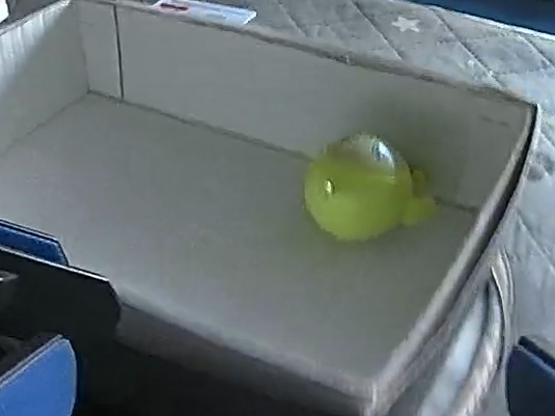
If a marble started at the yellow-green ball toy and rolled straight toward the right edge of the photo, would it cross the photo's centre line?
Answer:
no
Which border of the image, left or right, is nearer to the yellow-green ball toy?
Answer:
right
